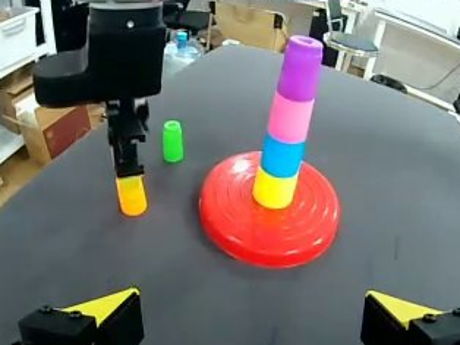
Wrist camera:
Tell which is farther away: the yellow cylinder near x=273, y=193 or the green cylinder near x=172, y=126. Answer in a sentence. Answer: Of the pair the yellow cylinder near x=273, y=193 and the green cylinder near x=172, y=126, the one farther out is the green cylinder.
